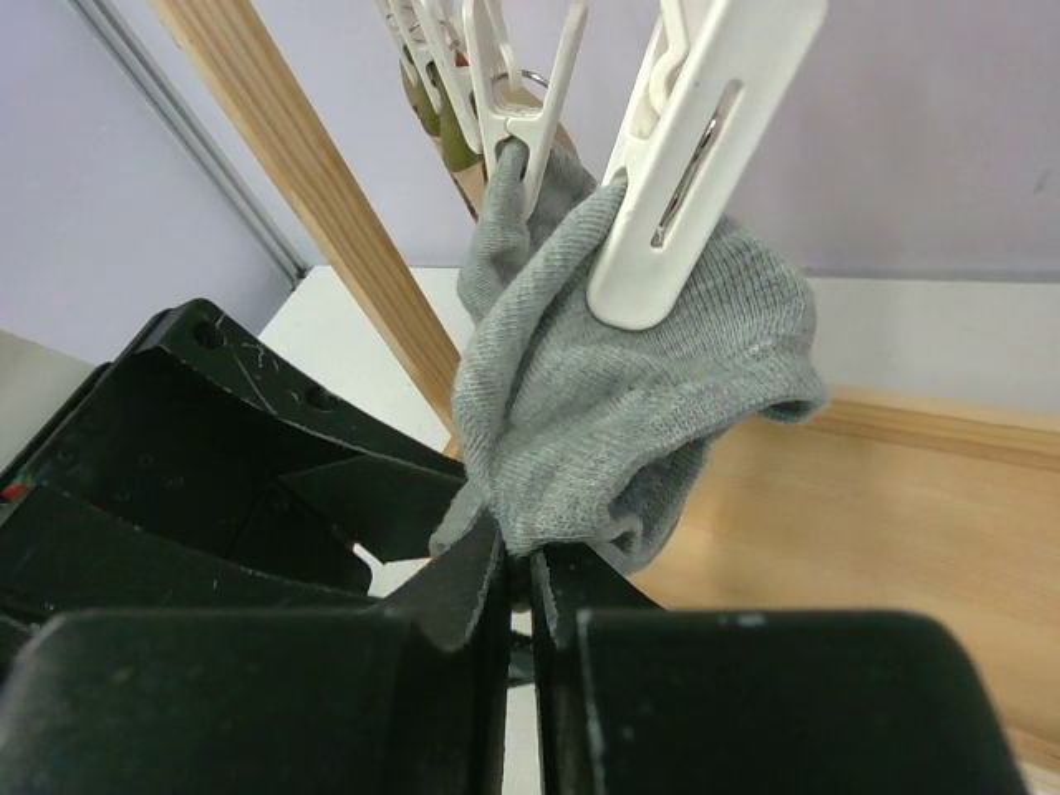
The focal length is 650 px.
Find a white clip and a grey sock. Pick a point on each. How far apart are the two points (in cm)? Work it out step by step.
White clip: at (722, 58), depth ≈ 8.6 cm
Grey sock: at (590, 421), depth ≈ 11.0 cm
Gap across the image ≈ 5.2 cm
Depth gap = 11.0 − 8.6 = 2.4 cm
Straight-line distance = √(gap across the image² + depth gap²) = √(5.2² + 2.4²) = 5.7 cm
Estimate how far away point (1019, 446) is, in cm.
47.2
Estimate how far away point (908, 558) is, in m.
0.47
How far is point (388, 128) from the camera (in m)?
0.78
